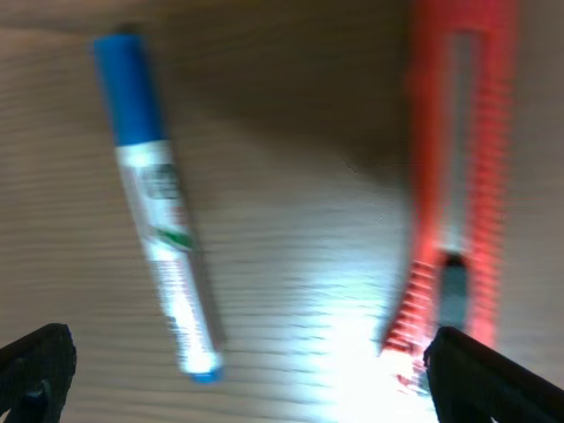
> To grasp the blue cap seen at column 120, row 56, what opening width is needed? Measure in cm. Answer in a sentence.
The real-world width of the blue cap seen at column 120, row 56 is close to 1.7 cm.
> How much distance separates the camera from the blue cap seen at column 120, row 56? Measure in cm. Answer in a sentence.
The depth of the blue cap seen at column 120, row 56 is 13.2 cm.
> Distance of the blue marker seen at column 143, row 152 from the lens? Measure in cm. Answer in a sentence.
The blue marker seen at column 143, row 152 lies at roughly 13.7 cm from the camera.
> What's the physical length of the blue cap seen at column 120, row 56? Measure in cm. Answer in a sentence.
The estimated length of the blue cap seen at column 120, row 56 is 3.8 cm.
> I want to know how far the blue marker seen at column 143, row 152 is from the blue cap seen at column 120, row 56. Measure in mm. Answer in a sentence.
Between the blue marker seen at column 143, row 152 and the blue cap seen at column 120, row 56, the distance is 34 mm.
